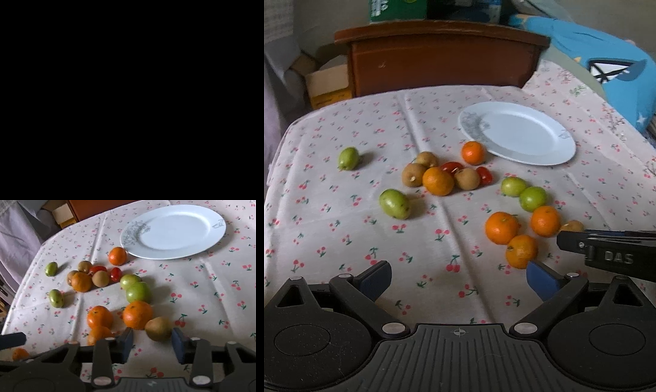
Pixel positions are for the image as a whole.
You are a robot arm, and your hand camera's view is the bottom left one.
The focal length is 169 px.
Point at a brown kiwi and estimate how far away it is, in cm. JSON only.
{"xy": [159, 328], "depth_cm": 16.1}
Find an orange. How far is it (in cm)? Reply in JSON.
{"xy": [137, 314], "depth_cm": 17.7}
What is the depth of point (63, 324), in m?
0.225
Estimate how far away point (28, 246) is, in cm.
54.7
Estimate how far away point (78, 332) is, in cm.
20.9
